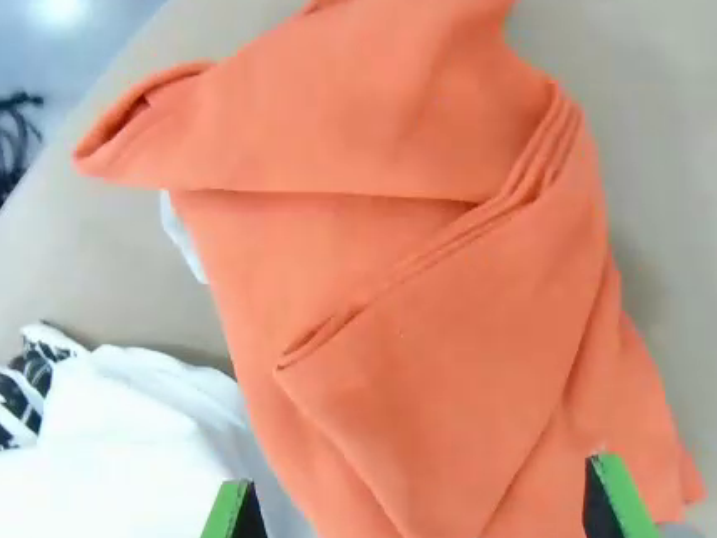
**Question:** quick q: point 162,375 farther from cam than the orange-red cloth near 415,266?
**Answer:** yes

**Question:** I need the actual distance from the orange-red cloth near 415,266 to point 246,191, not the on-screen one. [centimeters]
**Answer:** 6.8 cm

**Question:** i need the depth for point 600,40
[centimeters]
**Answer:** 24.1 cm

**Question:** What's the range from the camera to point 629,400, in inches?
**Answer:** 8.2 in

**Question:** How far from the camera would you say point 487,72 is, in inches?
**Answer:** 8.5 in

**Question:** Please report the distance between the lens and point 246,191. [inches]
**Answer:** 8.7 in

